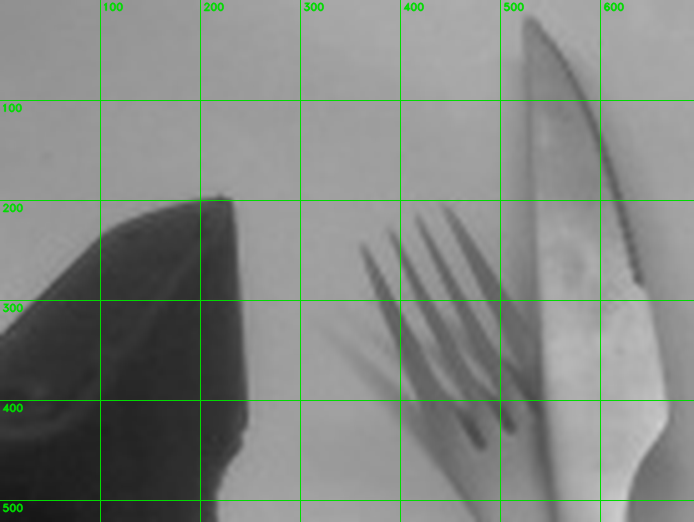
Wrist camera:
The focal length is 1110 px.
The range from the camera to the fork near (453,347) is 19.8 cm.
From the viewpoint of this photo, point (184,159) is 24.4 cm away.
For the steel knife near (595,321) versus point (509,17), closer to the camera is the steel knife near (595,321).
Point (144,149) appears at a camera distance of 24.9 cm.
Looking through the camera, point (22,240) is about 24.1 cm away.
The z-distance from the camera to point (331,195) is 23.0 cm.
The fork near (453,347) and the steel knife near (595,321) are 2.6 cm apart.
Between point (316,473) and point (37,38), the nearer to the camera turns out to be point (316,473).
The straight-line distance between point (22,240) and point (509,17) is 11.6 cm.
